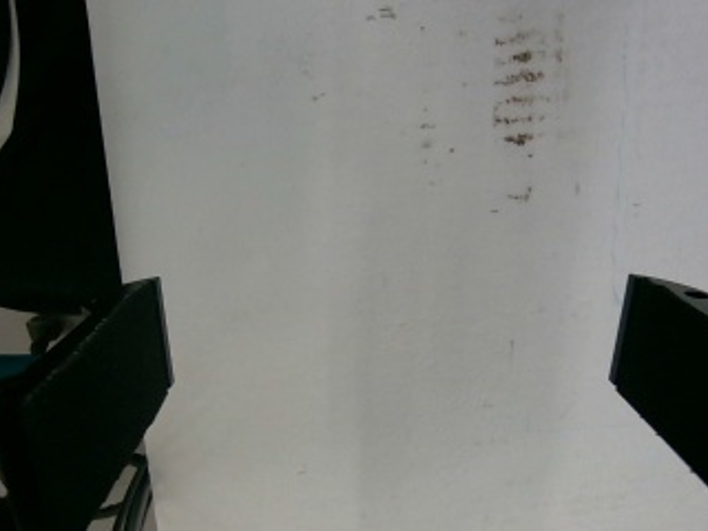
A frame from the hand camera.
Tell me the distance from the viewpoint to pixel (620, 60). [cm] 27.7 centimeters.
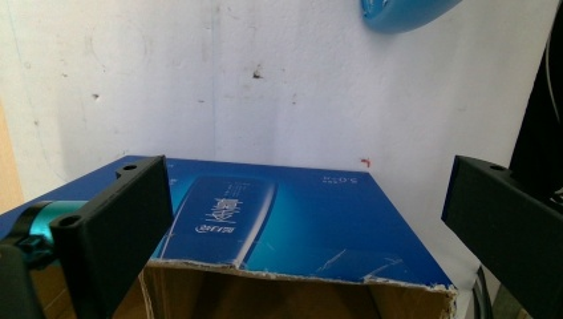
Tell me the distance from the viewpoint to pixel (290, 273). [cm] 13.4 centimeters.
